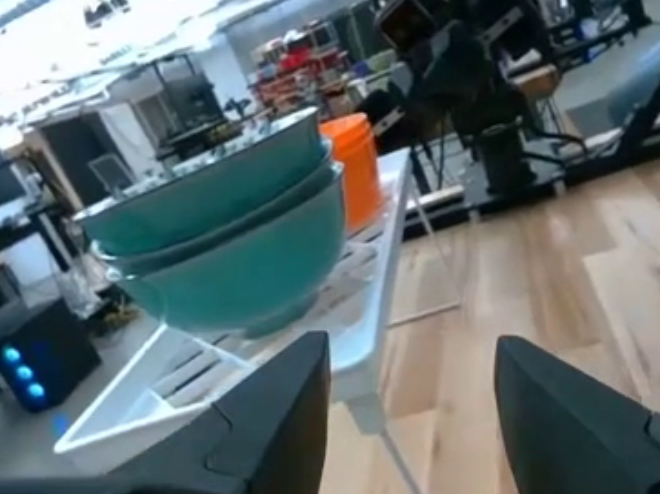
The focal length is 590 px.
Q1. Is the surface at (37, 207) at less than 250 centimetres from the camera?
A: No
B: Yes
A1. A

Q2. Is the surface at (364, 177) at less than 70 centimetres from the camera?
A: Yes
B: No
A2. A

Q3. Is the surface at (517, 31) at less than 40 centimetres from the camera?
A: No
B: Yes
A3. A

Q4. Is the surface at (340, 48) at less than 1000 centimetres from the camera?
A: Yes
B: No
A4. A

Q5. Is the surface at (39, 19) at less than 700 centimetres from the camera?
A: Yes
B: No
A5. A

Q6. Is the surface at (566, 133) at less than 50 centimetres from the camera?
A: Yes
B: No
A6. B

